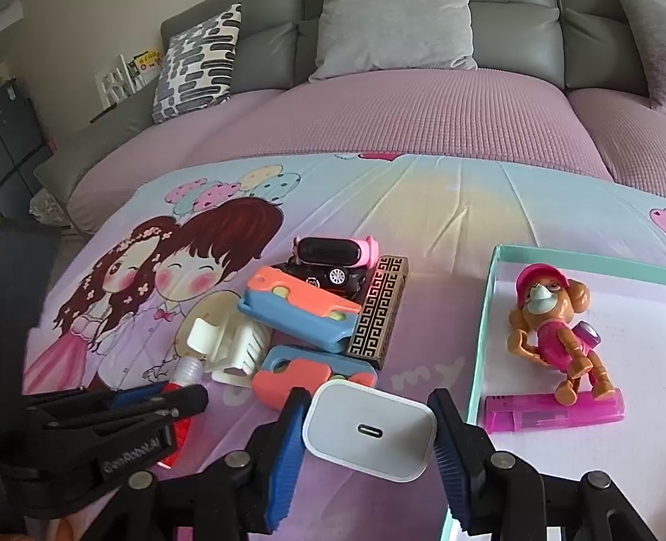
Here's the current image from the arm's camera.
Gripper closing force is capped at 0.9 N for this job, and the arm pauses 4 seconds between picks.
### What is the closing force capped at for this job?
The closing force is capped at 0.9 N.

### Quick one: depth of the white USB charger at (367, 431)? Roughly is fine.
10 centimetres

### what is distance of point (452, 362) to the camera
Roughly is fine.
18 centimetres

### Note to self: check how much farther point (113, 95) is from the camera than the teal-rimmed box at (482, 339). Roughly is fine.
130 centimetres

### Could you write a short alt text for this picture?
Black gripper jaws around a white rounded block with a port, above a cartoon-print cloth with a pile of small items, and a sofa behind.

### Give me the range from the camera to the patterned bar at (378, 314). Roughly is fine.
20 centimetres

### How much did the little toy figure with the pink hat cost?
I can't tell its price from a photo.

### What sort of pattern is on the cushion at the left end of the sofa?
It has rows of dark, rounded dash-like marks on a pale background.

